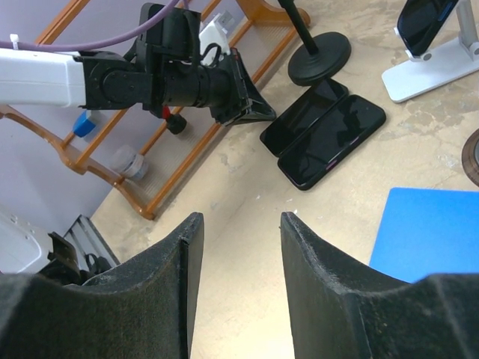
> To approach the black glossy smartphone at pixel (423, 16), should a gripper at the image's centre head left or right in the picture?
right
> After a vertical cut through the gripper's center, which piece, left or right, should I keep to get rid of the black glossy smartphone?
left
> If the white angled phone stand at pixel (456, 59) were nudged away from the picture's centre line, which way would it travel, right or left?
right
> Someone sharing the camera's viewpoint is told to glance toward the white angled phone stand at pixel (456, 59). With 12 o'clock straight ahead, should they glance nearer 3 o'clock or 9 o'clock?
3 o'clock
